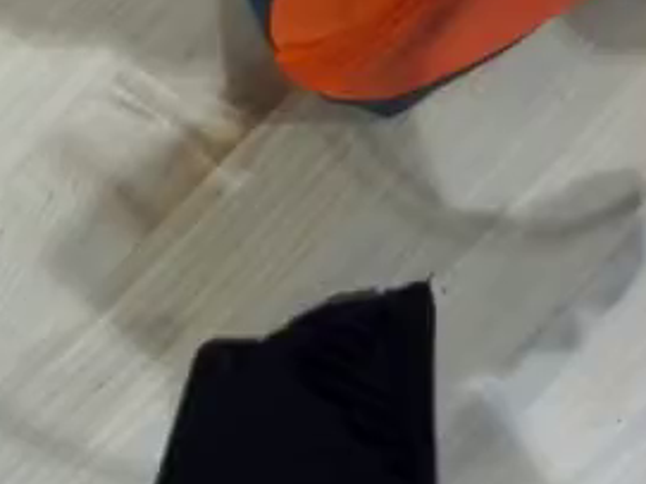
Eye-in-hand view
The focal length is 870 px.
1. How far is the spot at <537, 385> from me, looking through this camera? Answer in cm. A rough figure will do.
~36 cm
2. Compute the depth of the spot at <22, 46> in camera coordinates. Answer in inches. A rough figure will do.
~12 in
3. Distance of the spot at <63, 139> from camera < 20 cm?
no
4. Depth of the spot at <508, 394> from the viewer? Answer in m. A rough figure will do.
~0.35 m
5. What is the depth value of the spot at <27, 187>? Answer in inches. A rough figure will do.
~12 in
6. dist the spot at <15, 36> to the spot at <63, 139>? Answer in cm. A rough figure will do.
~4 cm
